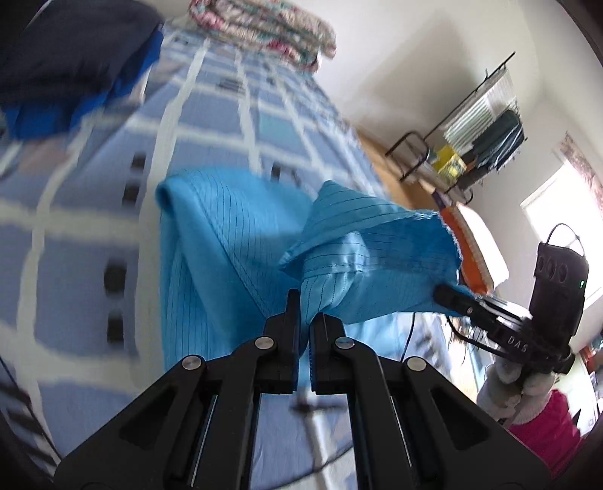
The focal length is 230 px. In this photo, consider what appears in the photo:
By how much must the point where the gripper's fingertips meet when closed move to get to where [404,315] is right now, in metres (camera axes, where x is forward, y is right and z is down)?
(0.241, 0.185, 0.103)

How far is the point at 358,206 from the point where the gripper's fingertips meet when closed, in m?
0.06

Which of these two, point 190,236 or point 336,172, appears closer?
point 190,236

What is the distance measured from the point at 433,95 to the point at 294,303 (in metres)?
2.35

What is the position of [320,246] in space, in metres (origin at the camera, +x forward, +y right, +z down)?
(0.127, 0.011, 0.004)

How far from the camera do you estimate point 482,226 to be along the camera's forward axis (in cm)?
172.0

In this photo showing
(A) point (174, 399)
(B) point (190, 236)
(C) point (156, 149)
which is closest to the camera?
(A) point (174, 399)

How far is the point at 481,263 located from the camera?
1.23 meters

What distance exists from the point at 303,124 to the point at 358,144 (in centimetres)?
22.6

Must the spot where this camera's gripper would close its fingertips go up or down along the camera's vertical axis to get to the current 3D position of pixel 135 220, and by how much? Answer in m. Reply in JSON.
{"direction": "up", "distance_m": 0.054}

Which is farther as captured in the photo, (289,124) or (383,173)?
(383,173)

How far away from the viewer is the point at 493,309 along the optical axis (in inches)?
6.72

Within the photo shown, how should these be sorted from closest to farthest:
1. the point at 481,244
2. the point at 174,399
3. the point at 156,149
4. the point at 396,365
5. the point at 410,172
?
1. the point at 174,399
2. the point at 396,365
3. the point at 156,149
4. the point at 481,244
5. the point at 410,172

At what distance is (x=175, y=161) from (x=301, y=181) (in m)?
0.22

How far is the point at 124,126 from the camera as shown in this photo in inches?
9.72

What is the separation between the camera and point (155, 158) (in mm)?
260

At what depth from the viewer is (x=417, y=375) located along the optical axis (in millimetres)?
59

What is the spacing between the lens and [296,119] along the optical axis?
549 millimetres

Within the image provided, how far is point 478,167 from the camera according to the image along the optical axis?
164.0cm

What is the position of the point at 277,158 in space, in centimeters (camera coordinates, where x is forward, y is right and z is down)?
(40.7, -4.5, -14.6)

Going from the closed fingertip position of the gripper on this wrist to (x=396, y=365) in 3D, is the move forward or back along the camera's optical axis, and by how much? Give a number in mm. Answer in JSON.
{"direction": "back", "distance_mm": 62}

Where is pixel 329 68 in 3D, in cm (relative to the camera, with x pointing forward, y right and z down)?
(135.0, 20.7, -123.6)

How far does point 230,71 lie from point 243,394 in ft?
2.48

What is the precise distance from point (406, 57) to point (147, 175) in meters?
1.97

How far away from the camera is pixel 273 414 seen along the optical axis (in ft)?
0.60

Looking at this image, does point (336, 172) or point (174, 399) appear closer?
point (174, 399)

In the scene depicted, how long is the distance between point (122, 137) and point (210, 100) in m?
0.23
